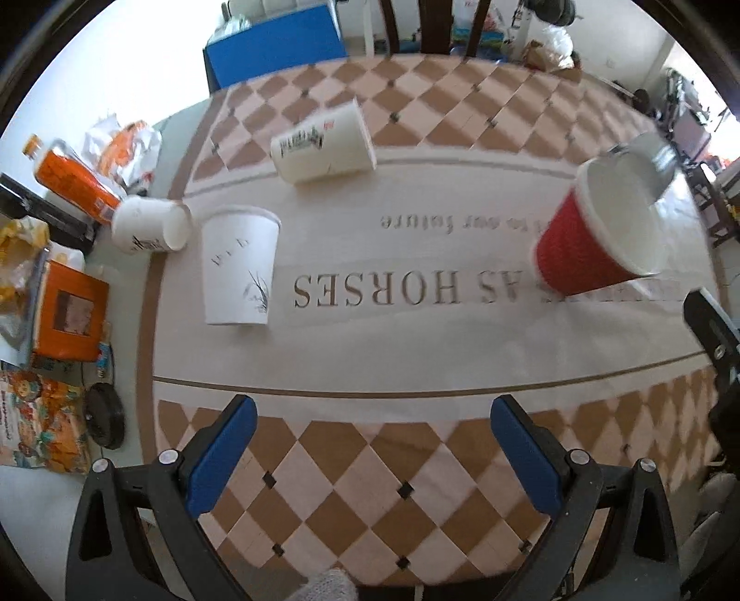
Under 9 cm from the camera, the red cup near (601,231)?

No

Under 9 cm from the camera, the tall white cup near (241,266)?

No

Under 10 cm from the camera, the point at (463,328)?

No

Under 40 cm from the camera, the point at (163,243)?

Yes

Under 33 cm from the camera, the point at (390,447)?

Yes

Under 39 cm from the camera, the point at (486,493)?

Yes

